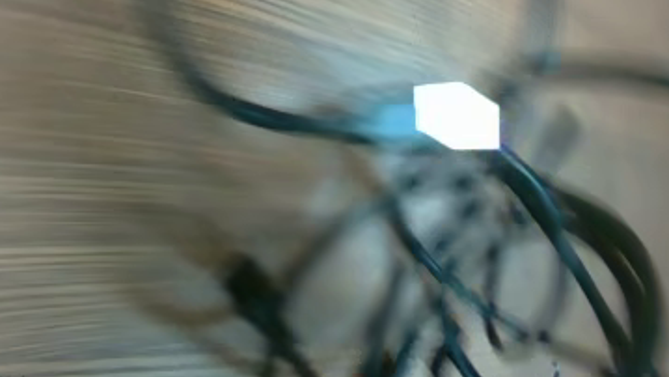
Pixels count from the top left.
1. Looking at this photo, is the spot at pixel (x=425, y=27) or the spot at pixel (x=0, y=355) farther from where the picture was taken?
The spot at pixel (x=425, y=27).
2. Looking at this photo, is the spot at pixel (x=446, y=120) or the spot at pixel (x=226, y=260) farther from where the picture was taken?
The spot at pixel (x=446, y=120).
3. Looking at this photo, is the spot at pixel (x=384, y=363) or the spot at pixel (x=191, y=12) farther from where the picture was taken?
The spot at pixel (x=384, y=363).
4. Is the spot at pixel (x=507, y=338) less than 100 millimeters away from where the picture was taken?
Nope.
